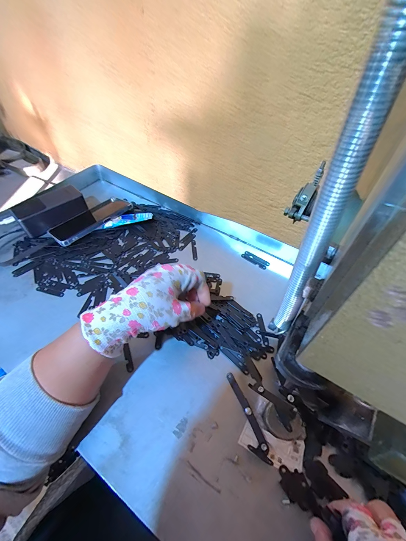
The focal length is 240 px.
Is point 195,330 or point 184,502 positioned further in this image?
point 195,330

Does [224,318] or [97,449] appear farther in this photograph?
[224,318]

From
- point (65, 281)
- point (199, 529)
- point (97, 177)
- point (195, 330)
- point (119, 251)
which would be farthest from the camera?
point (97, 177)

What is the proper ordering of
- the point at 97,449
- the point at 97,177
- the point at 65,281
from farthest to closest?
1. the point at 97,177
2. the point at 65,281
3. the point at 97,449

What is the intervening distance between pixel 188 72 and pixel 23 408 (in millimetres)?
1414

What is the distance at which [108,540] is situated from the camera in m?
0.344

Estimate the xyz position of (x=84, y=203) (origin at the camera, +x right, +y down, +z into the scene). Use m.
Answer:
(-0.254, -0.142, 0.512)

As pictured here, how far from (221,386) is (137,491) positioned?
0.439ft

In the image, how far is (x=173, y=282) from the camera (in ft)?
0.895

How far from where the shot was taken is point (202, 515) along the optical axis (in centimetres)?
23.1

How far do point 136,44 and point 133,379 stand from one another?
4.575ft

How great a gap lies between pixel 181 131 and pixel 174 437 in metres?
1.328

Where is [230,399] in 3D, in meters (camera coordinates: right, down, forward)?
(0.034, 0.160, 0.297)

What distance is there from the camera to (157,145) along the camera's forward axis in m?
1.412

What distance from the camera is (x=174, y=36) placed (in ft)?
3.495

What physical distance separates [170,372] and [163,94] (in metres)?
1.356

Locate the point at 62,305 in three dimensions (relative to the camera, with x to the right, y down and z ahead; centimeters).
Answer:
(-22.5, 5.6, 38.5)

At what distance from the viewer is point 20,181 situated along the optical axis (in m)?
1.941

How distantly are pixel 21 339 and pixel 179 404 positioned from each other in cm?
25.6

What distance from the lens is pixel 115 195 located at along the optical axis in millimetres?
584

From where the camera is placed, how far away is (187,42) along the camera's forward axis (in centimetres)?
108.5

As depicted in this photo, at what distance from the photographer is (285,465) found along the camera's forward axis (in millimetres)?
257

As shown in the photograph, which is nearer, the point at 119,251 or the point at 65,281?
the point at 65,281
